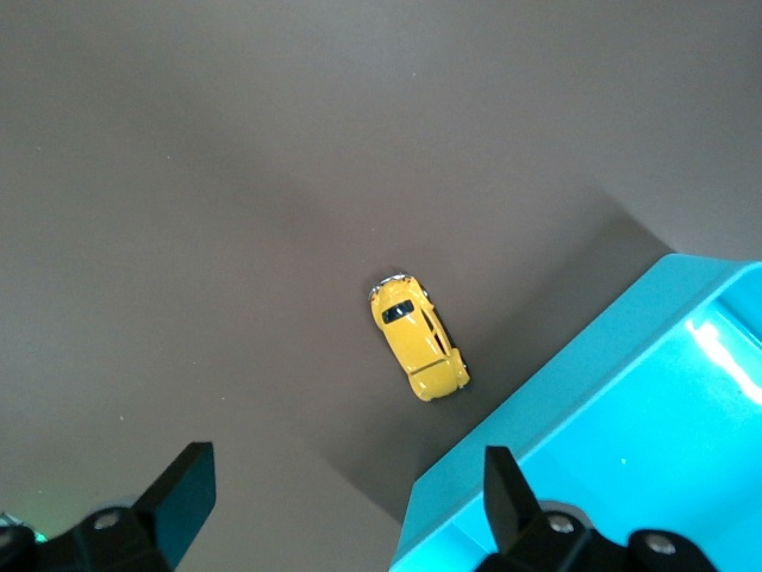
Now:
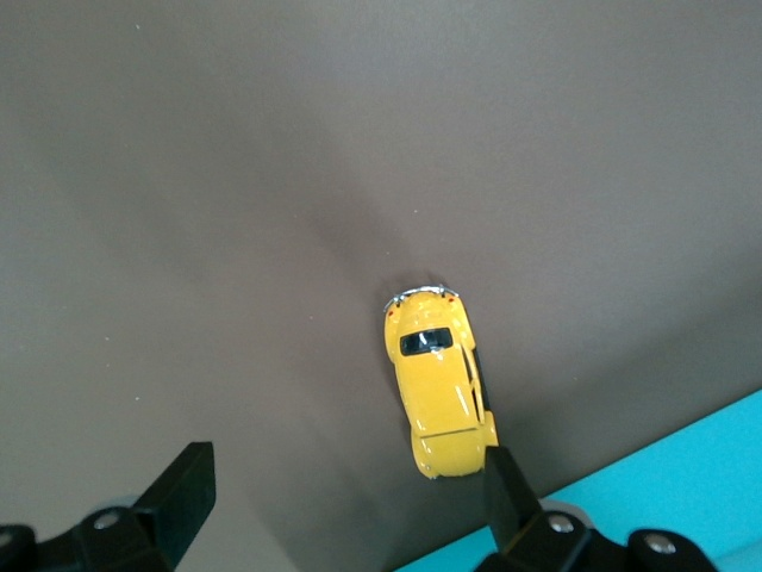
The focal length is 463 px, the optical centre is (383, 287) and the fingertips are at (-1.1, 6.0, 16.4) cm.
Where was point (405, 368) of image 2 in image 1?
[390, 332]
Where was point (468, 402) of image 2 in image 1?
[434, 344]
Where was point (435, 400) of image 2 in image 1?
[414, 348]
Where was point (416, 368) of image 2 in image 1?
[396, 330]
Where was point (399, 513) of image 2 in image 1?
[415, 432]
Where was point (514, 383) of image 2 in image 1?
[467, 325]
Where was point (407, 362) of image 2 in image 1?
[390, 328]
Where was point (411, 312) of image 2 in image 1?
[385, 295]
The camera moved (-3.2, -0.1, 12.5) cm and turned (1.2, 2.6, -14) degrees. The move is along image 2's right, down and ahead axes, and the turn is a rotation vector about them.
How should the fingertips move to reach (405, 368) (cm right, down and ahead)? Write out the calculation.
Same point in image 1: (390, 332)
Lens distortion: small
With the camera's turn undone = (390, 332) rotated by (-1.2, -2.6, 14) degrees = (357, 340)
Disparity in x = 357 - 405 = -48 px
Pixels from centre = 357 - 383 = -26 px
Depth = (focal length × move right - pixels from centre × move ahead) / disparity = (463 × (-3.2) - (-26) × 12.5) / (-48) = (-1481.6 - (-325)) / (-48) = -1156.6 / (-48) = 24.1 cm
Right of the camera = (x - centre x) × depth / focal length = (405 - 383) × 24.1 / 463 = 1.1 cm
Down from the camera = (y - centre y) × depth / focal length = (368 - 287) × 24.1 / 463 = 4.2 cm
From the fingertips = (right, down, depth) - fingertips = (1.1, 4.2, 24.1) - (-1.1, 6.0, 16.4) = (2.2, -1.8, 7.7) cm
Between the fingers? no
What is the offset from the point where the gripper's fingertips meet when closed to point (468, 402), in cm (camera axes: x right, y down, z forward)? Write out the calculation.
Same point in image 1: (434, 344)
Lens distortion: small
With the camera's turn undone = (434, 344) rotated by (-1.2, -2.6, 14) degrees = (397, 362)
Disparity in x = 397 - 468 = -71 px
Pixels from centre = 397 - 383 = 14 px
Depth = (focal length × move right - pixels from centre × move ahead) / disparity = (463 × (-3.2) - 14 × 12.5) / (-71) = (-1481.6 - 175) / (-71) = -1656.6 / (-71) = 23.3 cm
Right of the camera = (x - centre x) × depth / focal length = (468 - 383) × 23.3 / 463 = 4.3 cm
Down from the camera = (y - centre y) × depth / focal length = (402 - 287) × 23.3 / 463 = 5.8 cm
From the fingertips = (right, down, depth) - fingertips = (4.3, 5.8, 23.3) - (-1.1, 6.0, 16.4) = (5.4, -0.2, 6.9) cm
Between the fingers? no
